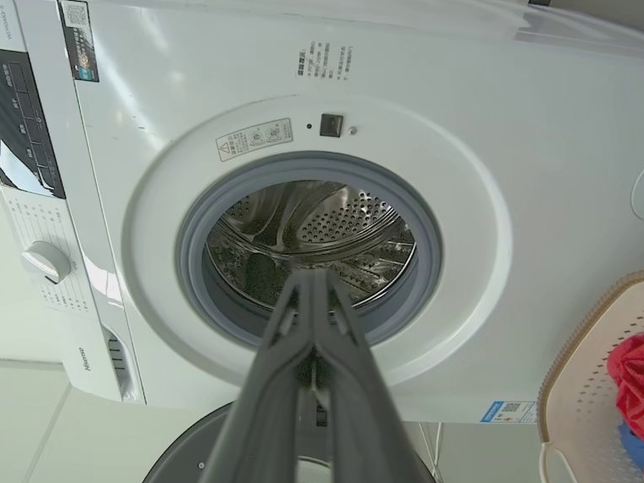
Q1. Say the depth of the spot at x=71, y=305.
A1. 53.9cm.

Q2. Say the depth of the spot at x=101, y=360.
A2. 60.1cm.

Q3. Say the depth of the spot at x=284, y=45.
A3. 36.6cm.

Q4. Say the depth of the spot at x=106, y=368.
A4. 61.2cm.

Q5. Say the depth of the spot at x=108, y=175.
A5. 43.0cm.

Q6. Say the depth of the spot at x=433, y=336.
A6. 62.2cm.

